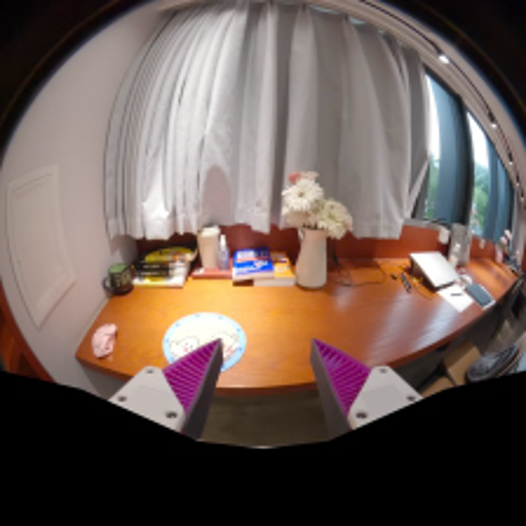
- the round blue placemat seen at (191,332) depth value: 20.2 in
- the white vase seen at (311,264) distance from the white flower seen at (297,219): 6.8 in
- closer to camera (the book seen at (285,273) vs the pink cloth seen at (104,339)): the pink cloth
